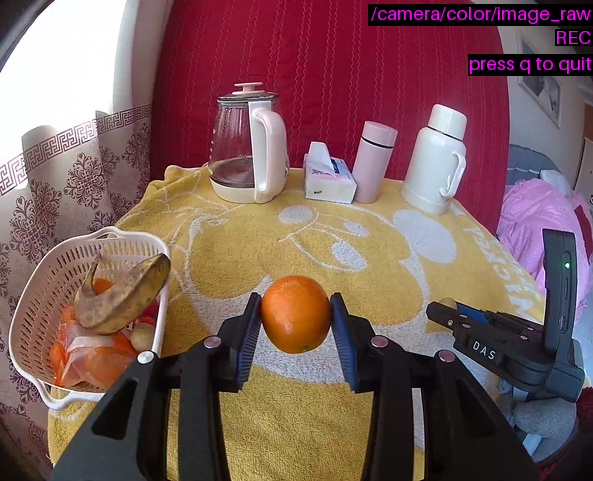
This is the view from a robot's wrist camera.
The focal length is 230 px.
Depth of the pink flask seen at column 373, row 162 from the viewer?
The camera is 38.5 cm from the pink flask seen at column 373, row 162.

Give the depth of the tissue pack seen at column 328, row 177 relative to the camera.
It's about 39.6 cm away.

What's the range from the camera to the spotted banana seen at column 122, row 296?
Around 11.9 cm.

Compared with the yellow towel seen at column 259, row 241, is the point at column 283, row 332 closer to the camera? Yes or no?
Yes

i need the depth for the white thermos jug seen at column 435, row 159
38.6 cm from the camera.

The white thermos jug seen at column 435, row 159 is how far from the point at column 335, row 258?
approx 32.3 cm

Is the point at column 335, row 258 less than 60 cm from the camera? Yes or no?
Yes

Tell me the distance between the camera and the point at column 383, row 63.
63.1 cm from the camera.

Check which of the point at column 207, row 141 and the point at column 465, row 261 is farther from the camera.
Farther: the point at column 207, row 141

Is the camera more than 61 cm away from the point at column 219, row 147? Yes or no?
No

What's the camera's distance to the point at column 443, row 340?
The point at column 443, row 340 sits about 19.8 cm away.

